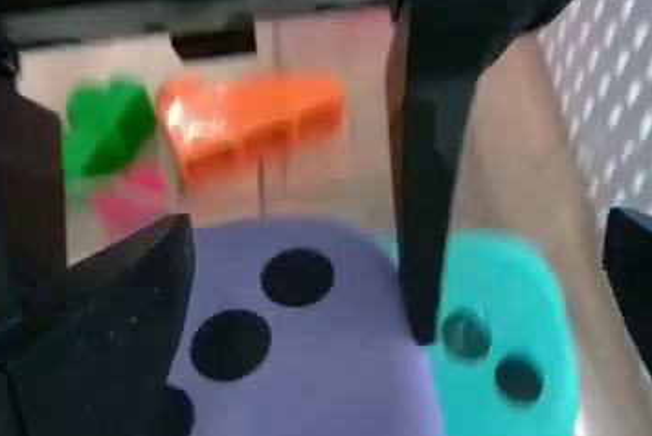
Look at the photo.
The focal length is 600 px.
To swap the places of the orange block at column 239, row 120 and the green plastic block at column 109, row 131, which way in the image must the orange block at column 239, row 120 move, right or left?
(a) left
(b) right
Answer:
(a) left
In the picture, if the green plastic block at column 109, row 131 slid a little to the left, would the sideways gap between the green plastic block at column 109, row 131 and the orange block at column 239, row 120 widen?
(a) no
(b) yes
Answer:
(b) yes
